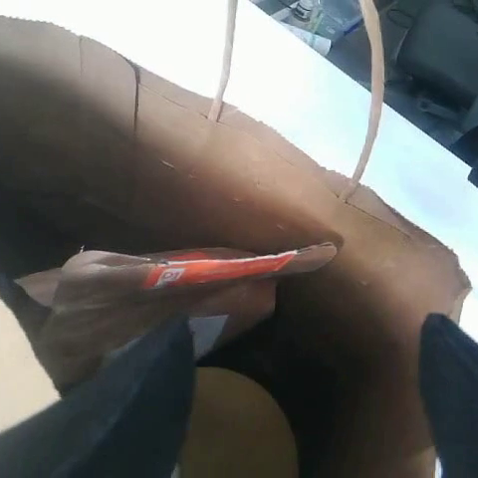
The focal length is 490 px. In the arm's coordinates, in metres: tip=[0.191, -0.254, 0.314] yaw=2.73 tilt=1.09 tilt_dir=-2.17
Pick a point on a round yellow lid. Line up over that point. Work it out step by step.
Round yellow lid: at (233, 428)
Spot straight below the gripper: (206, 471)
Error right in the image: about 0.010 m
Error up in the image: about 0.019 m
Image right, in the arm's axes = (cos(yaw), sin(yaw)) = (cos(2.73), sin(2.73)) = (-0.916, 0.400)
Image up, in the arm's axes = (-sin(yaw), cos(yaw)) = (-0.400, -0.916)
Move = error right * image right + error up * image up = 0.010 * (-0.916, 0.400) + 0.019 * (-0.400, -0.916) = (-0.017, -0.013) m
Target = tip + move = (0.191, -0.254) + (-0.017, -0.013) = (0.174, -0.267) m
Length of the move = sqrt((-0.017)^2 + (-0.013)^2) = 0.021 m
Lined up to begin with (within 0.02 m)? 0.021 >= 0.02, so no
